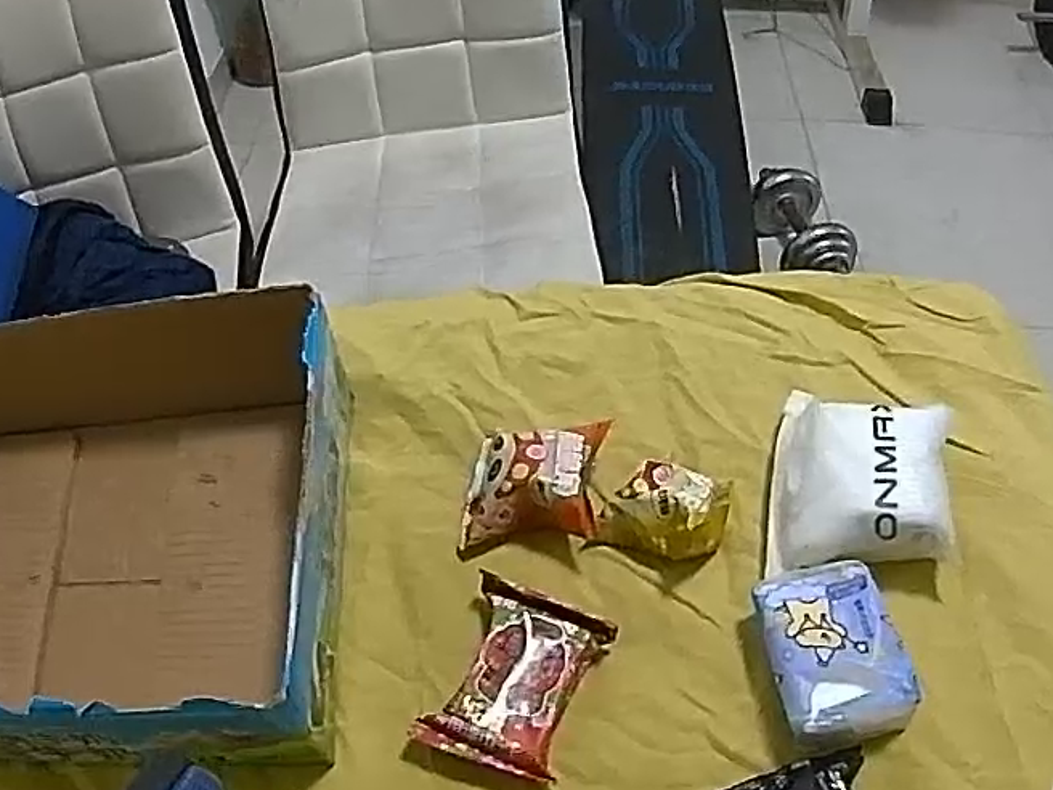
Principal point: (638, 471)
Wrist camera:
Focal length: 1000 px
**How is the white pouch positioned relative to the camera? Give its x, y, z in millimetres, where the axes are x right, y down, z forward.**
(136, 0, 559)

